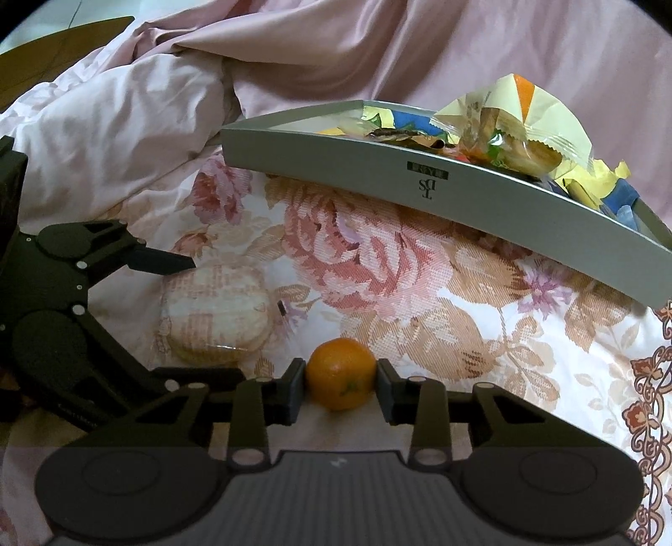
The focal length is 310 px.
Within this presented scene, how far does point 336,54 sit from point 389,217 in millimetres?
285

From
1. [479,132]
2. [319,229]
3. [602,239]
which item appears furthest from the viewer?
[319,229]

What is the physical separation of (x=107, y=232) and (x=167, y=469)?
0.631 feet

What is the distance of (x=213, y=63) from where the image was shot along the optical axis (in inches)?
11.95

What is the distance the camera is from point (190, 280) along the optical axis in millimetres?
191

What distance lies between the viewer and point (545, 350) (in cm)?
16.6

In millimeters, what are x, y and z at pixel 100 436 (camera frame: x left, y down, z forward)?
(56, 34, 51)

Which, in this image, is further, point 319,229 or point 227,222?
point 227,222

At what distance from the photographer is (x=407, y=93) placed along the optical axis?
1.384ft

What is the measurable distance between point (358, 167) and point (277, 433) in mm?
154

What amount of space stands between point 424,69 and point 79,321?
0.541 meters

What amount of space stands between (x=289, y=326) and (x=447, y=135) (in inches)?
12.21

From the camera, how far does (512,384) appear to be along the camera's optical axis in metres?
0.153

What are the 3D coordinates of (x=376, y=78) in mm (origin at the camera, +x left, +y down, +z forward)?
(-54, -307, 371)

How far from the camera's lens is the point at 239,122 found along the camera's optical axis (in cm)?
23.8

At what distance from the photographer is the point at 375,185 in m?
0.178

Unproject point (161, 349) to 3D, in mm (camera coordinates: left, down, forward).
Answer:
(115, 37, 174)

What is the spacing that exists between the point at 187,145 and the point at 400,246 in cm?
32.2

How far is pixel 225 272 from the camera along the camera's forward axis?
0.200 metres

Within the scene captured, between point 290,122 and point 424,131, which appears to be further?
point 424,131

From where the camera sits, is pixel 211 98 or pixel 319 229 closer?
pixel 319 229

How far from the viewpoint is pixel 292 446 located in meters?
0.135

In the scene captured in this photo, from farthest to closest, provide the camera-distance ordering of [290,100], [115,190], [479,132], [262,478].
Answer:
[290,100] > [115,190] > [479,132] > [262,478]
